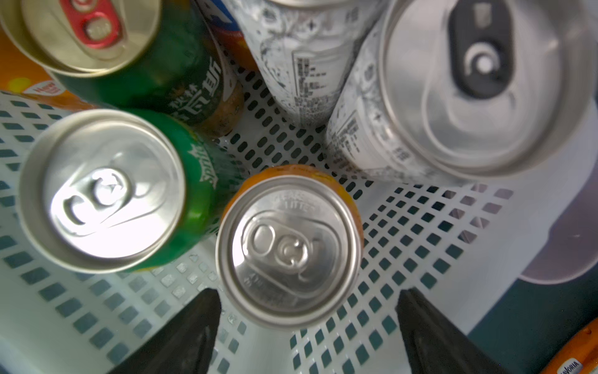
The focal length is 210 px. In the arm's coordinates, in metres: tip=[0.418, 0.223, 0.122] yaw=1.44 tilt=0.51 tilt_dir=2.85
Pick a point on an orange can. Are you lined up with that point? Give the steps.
Orange can: pixel (288, 249)
Spot straight below the gripper: (303, 291)
Gap right in the picture ≈ -0.008 m
Gap up in the picture ≈ 0.020 m
Picture right, in the arm's axes = (cos(yaw), sin(yaw)) = (cos(1.44), sin(1.44)) = (0.130, 0.991)
Picture up, in the arm's axes = (-sin(yaw), cos(yaw)) = (-0.991, 0.130)
Move = gap right · picture right + gap up · picture up = -0.008 · (0.130, 0.991) + 0.020 · (-0.991, 0.130) = (-0.021, -0.005) m
Goal = tip + move = (0.418, 0.223) + (-0.021, -0.005) = (0.397, 0.218) m
Distance to move = √((-0.021)² + (-0.005)²) = 0.022 m
Lined up (within 0.02 m)? 0.022 ≥ 0.02, so no
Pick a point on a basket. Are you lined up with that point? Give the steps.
Basket: pixel (420, 227)
Spot straight below the gripper: (303, 291)
Gap right in the picture ≈ 0.086 m
Gap up in the picture ≈ 0.024 m
Picture right, in the arm's axes = (cos(yaw), sin(yaw)) = (cos(1.44), sin(1.44)) = (0.130, 0.991)
Picture up, in the arm's axes = (-sin(yaw), cos(yaw)) = (-0.991, 0.130)
Move = gap right · picture right + gap up · picture up = 0.086 · (0.130, 0.991) + 0.024 · (-0.991, 0.130) = (-0.013, 0.088) m
Goal = tip + move = (0.418, 0.223) + (-0.013, 0.088) = (0.405, 0.311) m
Distance to move = √((-0.013)² + 0.088²) = 0.089 m
Lined up (within 0.02 m)? 0.089 ≥ 0.02, so no
